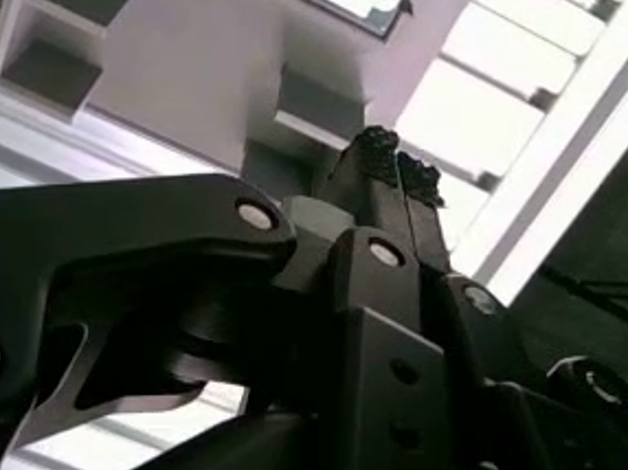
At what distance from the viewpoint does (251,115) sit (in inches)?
13.27

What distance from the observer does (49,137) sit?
35.1cm

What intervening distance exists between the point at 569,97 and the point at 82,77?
0.182m

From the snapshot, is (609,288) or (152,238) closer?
(152,238)

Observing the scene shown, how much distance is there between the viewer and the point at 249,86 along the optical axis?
13.00 inches

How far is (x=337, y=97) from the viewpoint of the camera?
12.77 inches

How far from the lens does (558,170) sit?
1.149 feet

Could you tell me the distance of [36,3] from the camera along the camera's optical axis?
0.275 metres

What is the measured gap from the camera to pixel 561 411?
0.099 m

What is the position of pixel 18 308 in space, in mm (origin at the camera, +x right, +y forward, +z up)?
(-27, 81, -7)

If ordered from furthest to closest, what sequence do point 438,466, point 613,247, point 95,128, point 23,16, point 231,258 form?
point 613,247 > point 95,128 > point 23,16 > point 231,258 > point 438,466

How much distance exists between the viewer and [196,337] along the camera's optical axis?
0.378 ft

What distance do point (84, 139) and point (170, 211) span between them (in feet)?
0.842

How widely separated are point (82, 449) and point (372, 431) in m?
0.387

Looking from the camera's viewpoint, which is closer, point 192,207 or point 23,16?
point 192,207

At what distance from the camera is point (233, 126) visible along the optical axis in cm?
34.0

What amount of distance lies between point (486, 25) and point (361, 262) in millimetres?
223

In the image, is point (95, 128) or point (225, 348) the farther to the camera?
point (95, 128)

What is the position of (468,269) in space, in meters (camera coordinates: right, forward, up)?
(0.067, 0.376, -0.015)

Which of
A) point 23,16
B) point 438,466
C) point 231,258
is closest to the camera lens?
point 438,466

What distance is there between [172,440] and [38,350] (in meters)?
0.372

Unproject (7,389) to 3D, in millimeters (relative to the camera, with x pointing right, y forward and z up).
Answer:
(-25, 72, -13)

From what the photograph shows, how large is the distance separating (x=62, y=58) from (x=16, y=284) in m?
0.254
